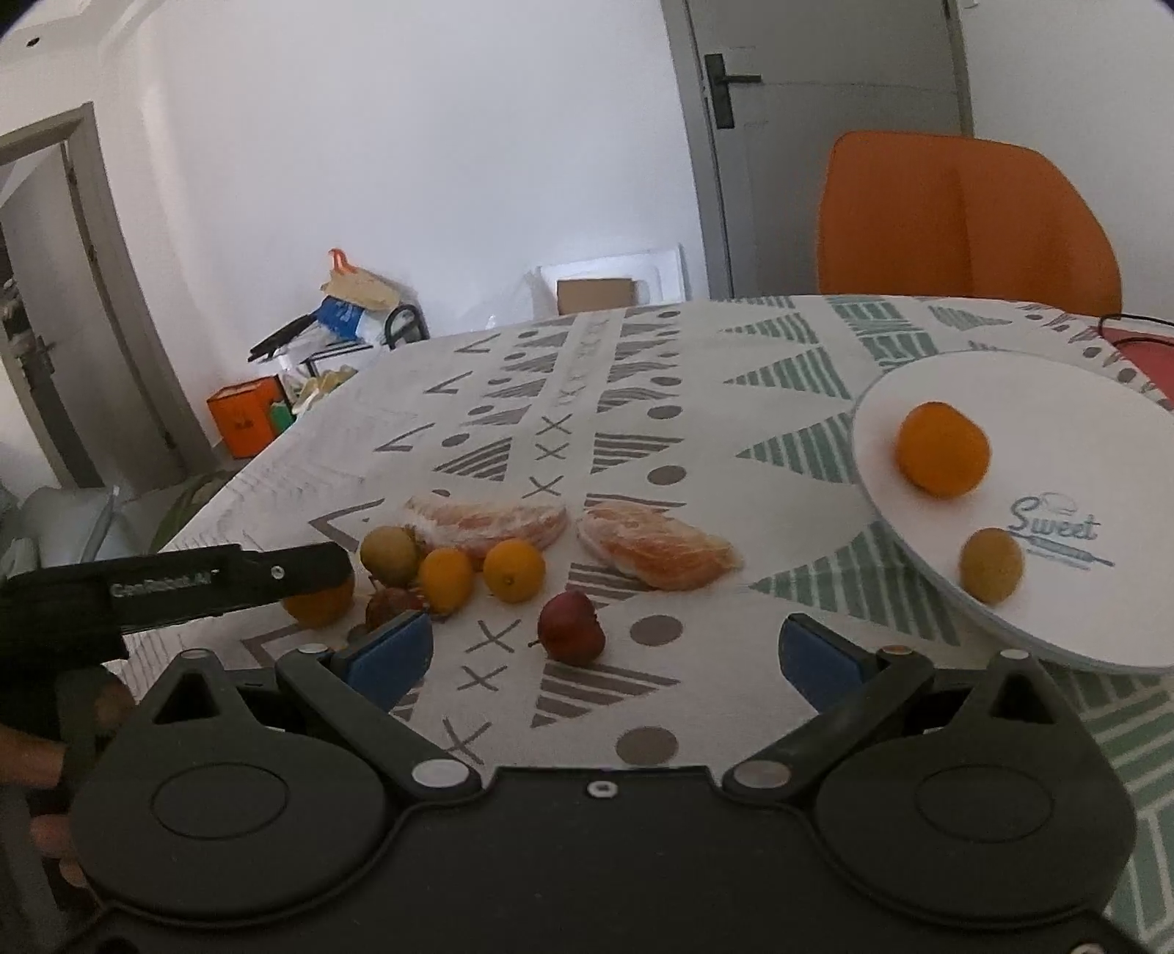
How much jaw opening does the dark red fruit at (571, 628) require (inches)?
0.8 in.
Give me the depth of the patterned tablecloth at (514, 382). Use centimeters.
39.3 cm.
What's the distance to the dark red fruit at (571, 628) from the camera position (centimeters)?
18.1 cm.
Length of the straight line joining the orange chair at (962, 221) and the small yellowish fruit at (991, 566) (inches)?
26.4 in.
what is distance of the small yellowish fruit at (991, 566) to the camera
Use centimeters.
15.1 cm.
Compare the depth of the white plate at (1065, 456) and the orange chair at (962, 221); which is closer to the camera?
The white plate.
